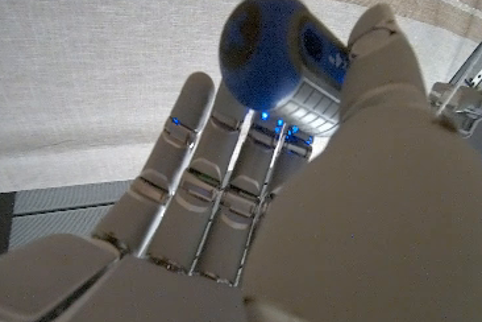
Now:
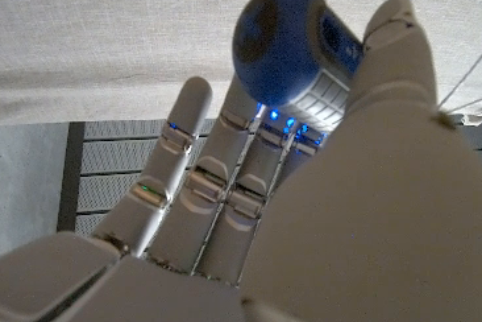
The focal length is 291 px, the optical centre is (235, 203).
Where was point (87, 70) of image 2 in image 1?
[11, 140]
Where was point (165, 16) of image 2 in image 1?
[91, 87]
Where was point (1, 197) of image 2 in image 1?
out of view
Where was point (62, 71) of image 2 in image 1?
out of view
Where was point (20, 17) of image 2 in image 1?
out of view
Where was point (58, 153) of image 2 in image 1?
out of view
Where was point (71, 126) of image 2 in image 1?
out of view
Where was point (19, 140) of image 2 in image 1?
out of view
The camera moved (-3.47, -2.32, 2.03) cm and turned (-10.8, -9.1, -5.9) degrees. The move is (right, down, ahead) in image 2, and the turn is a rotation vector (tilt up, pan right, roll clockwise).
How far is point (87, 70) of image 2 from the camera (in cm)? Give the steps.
Same point in image 1: (11, 140)
Lens distortion: small, but non-square pixels can throw off triangulation
Depth by eye ≈ 59.4 cm
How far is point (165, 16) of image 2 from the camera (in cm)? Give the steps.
Same point in image 1: (91, 87)
Lens distortion: small, but non-square pixels can throw off triangulation
Depth by eye ≈ 52.7 cm
